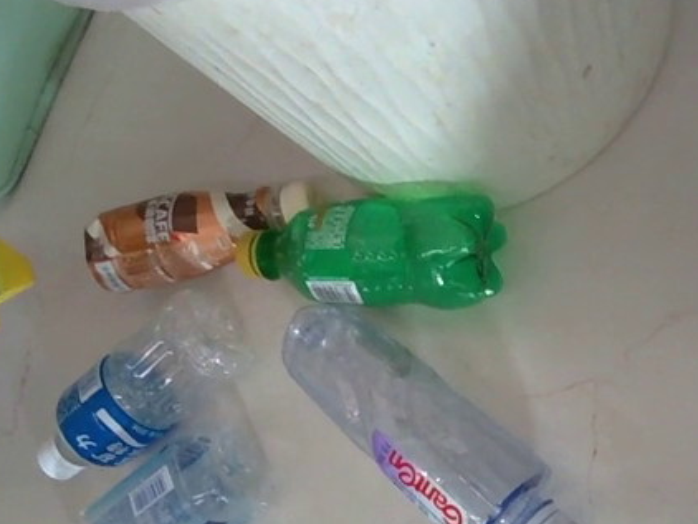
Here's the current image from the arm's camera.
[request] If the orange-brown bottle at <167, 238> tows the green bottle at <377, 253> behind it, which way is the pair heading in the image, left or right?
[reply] Left.
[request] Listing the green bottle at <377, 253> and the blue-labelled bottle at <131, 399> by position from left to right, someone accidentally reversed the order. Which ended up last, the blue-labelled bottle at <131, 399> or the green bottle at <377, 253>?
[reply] The blue-labelled bottle.
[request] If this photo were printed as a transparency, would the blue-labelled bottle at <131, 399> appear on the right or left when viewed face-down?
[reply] Right.
